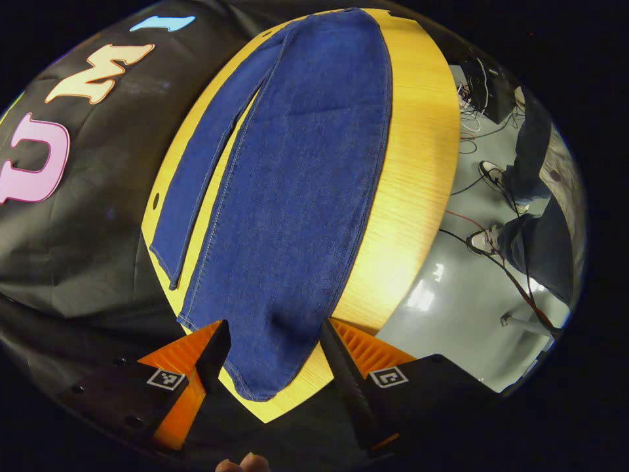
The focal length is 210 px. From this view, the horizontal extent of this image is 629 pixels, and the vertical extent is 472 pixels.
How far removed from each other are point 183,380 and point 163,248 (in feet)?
1.321

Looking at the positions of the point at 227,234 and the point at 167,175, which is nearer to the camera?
the point at 227,234

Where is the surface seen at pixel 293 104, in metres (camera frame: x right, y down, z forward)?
(-0.016, -0.179, 0.206)

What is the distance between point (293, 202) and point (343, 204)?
0.049m

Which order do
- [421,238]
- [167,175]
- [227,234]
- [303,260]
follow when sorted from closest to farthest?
1. [421,238]
2. [303,260]
3. [227,234]
4. [167,175]

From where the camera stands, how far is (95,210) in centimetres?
39.2

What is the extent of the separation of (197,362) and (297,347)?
0.320 feet

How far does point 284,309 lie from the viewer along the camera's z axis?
165 millimetres

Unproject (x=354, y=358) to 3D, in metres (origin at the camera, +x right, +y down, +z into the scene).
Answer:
(0.023, 0.068, 0.087)

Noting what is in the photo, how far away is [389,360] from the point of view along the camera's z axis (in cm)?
8.1

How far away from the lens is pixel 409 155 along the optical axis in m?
0.130

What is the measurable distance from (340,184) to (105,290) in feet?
2.857

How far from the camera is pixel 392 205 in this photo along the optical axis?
0.134m

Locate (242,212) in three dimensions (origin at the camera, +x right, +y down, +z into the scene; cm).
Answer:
(-7.9, -3.0, 21.9)

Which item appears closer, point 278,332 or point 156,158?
point 278,332

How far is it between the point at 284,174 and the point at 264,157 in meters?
0.049

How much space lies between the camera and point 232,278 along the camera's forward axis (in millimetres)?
210

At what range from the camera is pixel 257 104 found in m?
0.250

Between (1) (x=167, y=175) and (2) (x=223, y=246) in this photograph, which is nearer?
(2) (x=223, y=246)

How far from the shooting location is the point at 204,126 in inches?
13.86

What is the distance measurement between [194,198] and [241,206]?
5.61 inches

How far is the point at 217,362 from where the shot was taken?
0.094 meters

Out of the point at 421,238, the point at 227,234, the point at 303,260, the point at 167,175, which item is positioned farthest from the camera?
the point at 167,175
